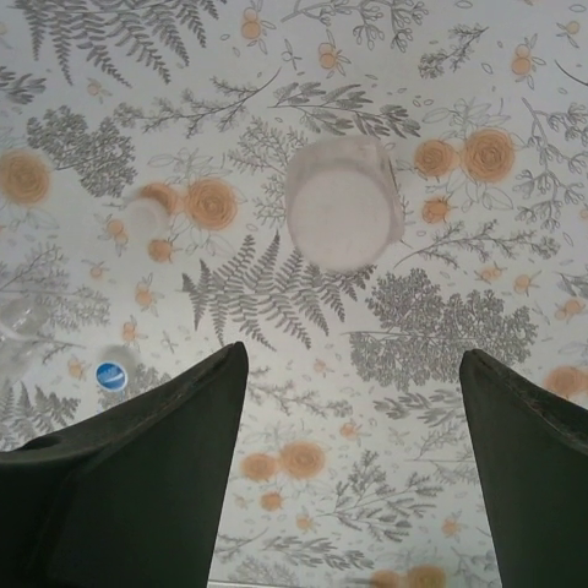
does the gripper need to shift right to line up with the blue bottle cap Nope
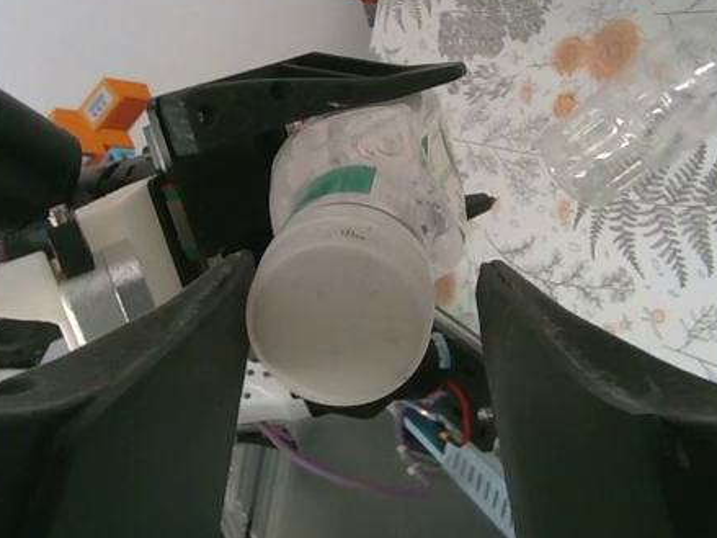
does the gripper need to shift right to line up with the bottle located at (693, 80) Yep
